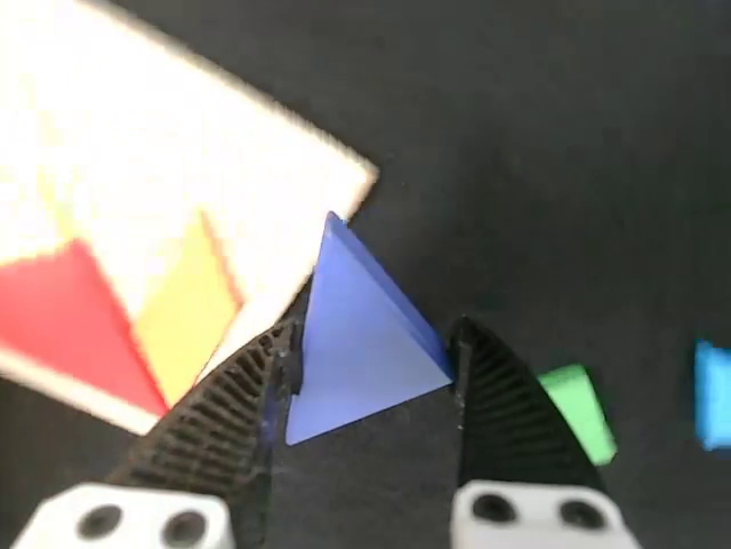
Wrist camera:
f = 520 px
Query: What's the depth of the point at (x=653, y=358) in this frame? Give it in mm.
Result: 166 mm
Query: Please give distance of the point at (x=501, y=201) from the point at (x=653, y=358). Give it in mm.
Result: 75 mm
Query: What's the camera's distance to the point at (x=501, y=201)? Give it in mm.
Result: 143 mm
